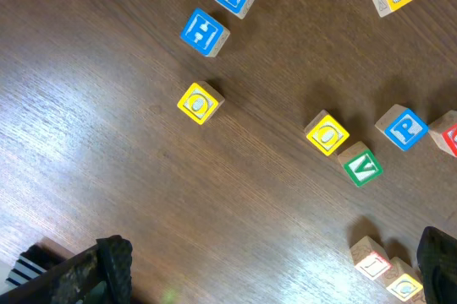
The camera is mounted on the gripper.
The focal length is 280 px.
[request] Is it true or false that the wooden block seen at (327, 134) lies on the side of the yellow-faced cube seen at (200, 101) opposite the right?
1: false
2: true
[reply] 1
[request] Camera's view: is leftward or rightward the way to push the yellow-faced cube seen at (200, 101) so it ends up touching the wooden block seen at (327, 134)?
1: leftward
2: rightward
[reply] 2
